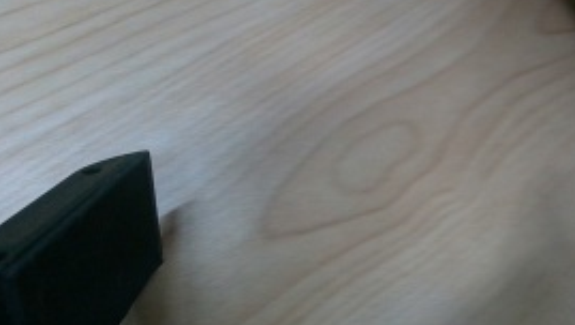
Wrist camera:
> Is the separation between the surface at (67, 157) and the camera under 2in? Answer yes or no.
No.
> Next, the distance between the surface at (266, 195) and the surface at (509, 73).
7.4cm.
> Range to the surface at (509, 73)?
12.1cm.
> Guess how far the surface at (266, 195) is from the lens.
10.6cm.
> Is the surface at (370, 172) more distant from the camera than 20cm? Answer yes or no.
No.
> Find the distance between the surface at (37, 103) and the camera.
11.4cm.
